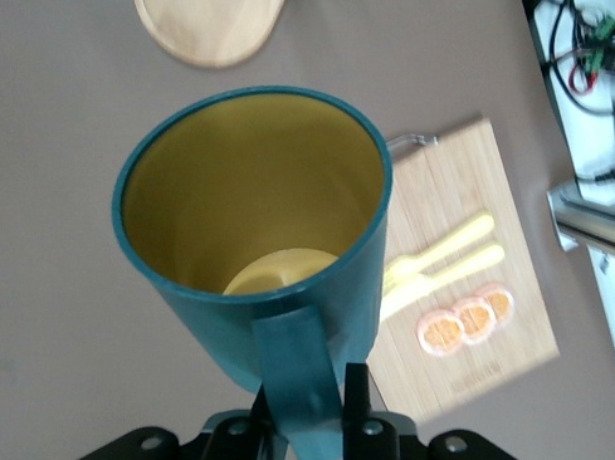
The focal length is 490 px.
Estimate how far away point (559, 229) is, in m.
0.609
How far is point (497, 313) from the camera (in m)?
0.611
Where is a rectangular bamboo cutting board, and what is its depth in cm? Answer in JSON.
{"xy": [448, 182], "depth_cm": 55.9}
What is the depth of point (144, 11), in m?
0.460
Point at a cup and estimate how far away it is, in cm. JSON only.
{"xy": [249, 208], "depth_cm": 19.3}
